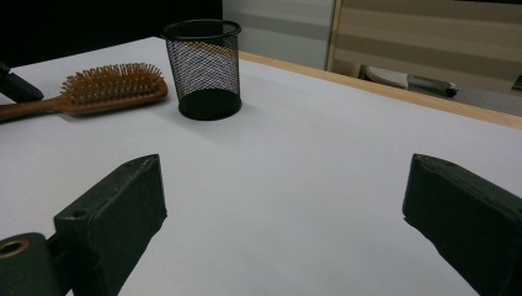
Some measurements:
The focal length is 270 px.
| width of the cup in scene | 0.075 metres |
| the hairbrush or the cup farther away | the hairbrush |
| the cup tip-to-tip length | 0.124 metres |
